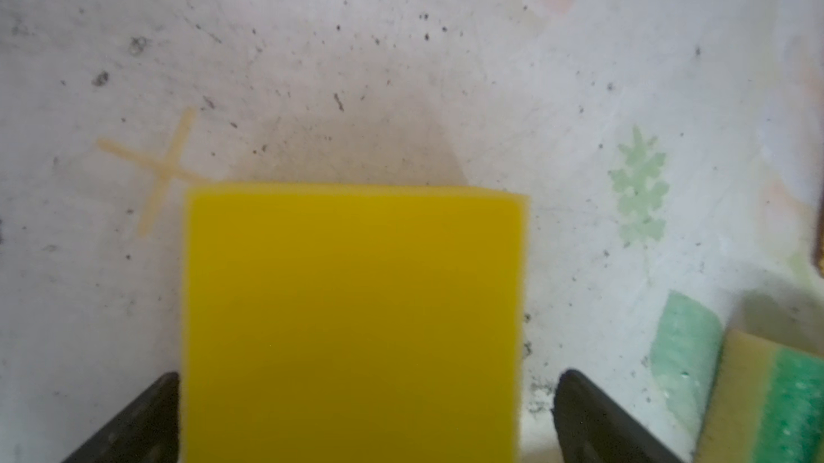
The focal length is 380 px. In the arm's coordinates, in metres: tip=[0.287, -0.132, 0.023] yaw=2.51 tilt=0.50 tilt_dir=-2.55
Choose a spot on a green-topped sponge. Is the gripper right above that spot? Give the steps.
Green-topped sponge: at (775, 387)
Spot straight below the gripper: (361, 373)
Error right in the picture ~ 0.125 m
Error up in the picture ~ -0.009 m
Picture right, in the arm's axes = (cos(yaw), sin(yaw)) = (cos(2.51), sin(2.51)) = (-0.807, 0.590)
Picture up, in the arm's axes = (-sin(yaw), cos(yaw)) = (-0.590, -0.807)
Move = error right * picture right + error up * picture up = 0.125 * (-0.807, 0.590) + (-0.009) * (-0.590, -0.807) = (-0.096, 0.081) m
New position = tip + move = (0.287, -0.132) + (-0.096, 0.081) = (0.191, -0.051) m
Distance to move = sqrt((-0.096)**2 + 0.081**2) = 0.126 m
Lined up (within 0.02 m)? 0.126 >= 0.02, so no
